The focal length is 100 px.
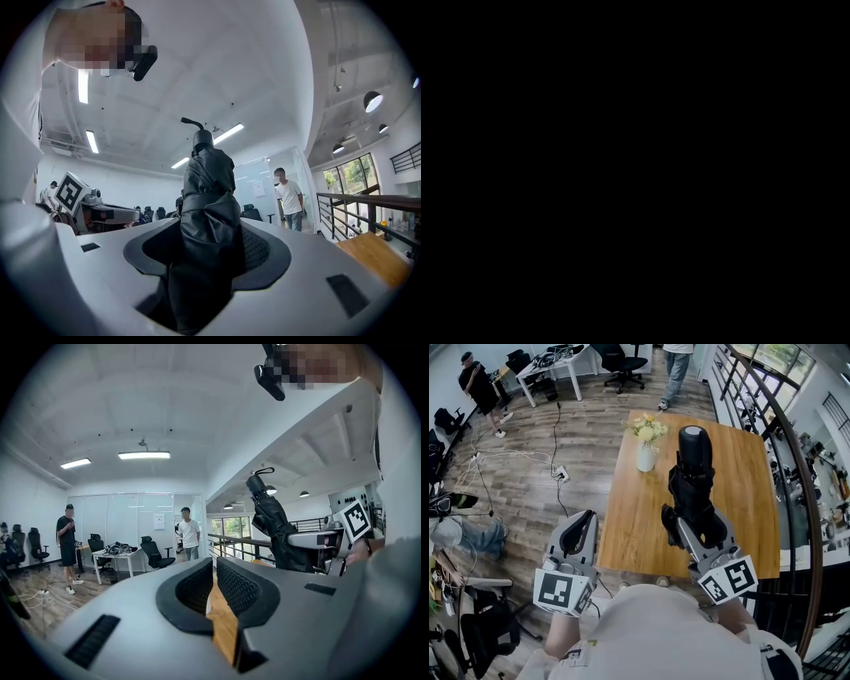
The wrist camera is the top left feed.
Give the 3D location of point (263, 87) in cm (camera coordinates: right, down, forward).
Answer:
(140.9, -208.7, 196.6)

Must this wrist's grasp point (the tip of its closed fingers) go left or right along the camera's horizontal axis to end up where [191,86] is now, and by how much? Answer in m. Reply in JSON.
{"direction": "left", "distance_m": 0.435}

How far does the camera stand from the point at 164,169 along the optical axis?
480.2 cm

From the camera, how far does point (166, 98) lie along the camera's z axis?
2.207m

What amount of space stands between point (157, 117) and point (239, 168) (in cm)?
321.4

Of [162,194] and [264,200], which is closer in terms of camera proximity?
[264,200]

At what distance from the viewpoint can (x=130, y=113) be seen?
2.355 metres

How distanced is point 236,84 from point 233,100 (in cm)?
48.0

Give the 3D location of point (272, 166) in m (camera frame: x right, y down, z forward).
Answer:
(2.059, -0.062, 2.937)

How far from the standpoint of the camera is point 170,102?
233.9cm

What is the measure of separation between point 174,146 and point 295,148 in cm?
439.7

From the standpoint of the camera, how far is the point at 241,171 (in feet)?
11.067

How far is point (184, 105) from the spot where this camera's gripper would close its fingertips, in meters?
3.066

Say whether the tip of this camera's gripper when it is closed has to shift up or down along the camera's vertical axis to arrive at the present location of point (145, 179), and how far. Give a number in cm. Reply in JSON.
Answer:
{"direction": "down", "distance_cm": 44.8}

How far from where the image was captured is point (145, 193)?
159.37 inches

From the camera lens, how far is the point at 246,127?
3.265 m

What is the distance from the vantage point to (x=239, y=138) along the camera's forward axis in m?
3.624

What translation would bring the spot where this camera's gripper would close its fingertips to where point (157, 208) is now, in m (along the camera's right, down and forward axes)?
(-2.439, 1.791, 4.057)

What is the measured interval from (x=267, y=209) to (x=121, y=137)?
567.7 cm

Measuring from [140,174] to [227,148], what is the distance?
4.098 meters

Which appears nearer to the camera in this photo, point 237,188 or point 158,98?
point 158,98

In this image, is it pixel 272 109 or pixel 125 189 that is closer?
pixel 272 109

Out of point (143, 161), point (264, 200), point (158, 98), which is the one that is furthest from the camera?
point (143, 161)

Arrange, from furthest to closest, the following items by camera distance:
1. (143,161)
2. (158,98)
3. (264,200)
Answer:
(143,161)
(264,200)
(158,98)

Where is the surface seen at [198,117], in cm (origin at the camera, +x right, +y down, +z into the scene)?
(-34.9, -163.1, 291.8)

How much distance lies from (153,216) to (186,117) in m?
4.299

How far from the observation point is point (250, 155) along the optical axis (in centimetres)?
326.0
